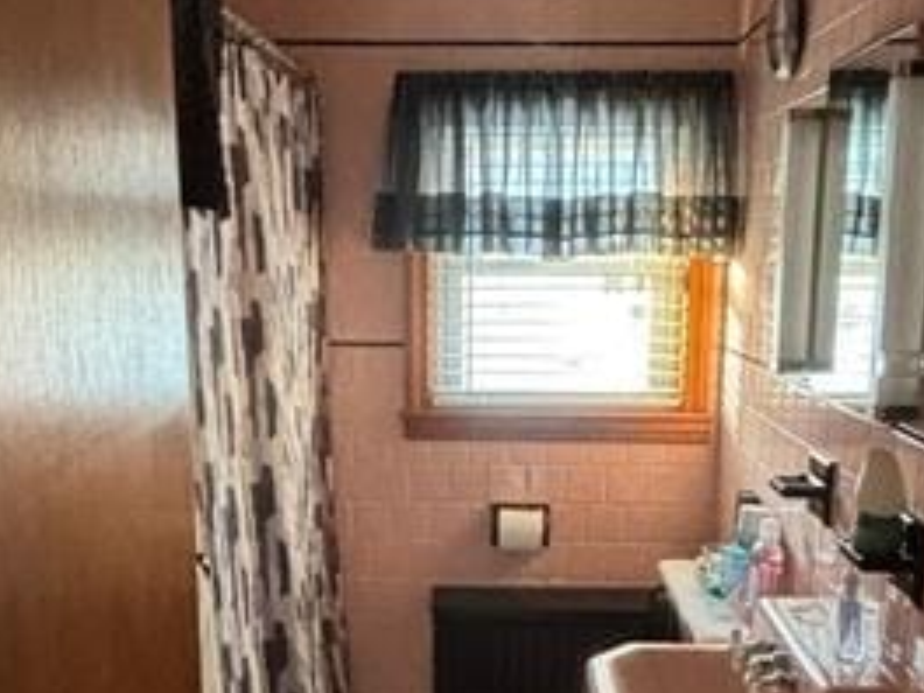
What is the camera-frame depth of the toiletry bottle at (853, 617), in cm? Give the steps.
Edge pixels: (850, 558), (850, 677)
Actual span across the view ≈ 20.9 cm
Span in pixels = 677 - 558 = 119 px
Focal length ≈ 1140 px
Distance = focal length · actual span / span in pixels = 1140 · 20.9 / 119 = 200.2 cm
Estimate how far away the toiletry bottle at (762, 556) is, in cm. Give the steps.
Edge pixels: (764, 510), (752, 614)
Actual span across the view ≈ 23.1 cm
Span in pixels = √((764 - 752)² + (614 - 510)²) = 105 px
Distance = focal length · actual span / span in pixels = 1140 · 23.1 / 105 = 250.8 cm
